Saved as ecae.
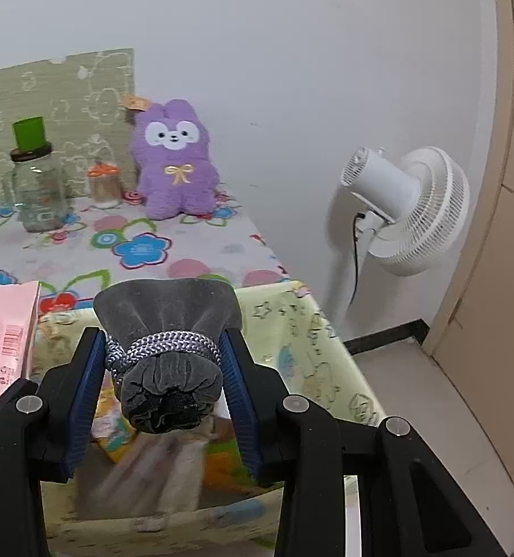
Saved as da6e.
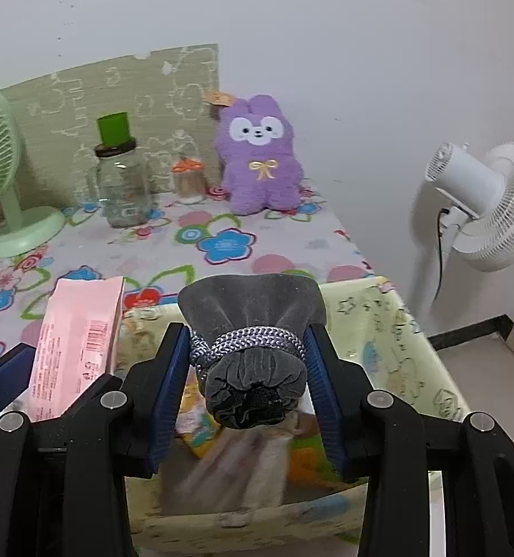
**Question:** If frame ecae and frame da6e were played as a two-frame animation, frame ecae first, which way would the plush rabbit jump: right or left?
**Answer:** Right.

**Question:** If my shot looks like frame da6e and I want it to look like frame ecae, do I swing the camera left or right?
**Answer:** Right.

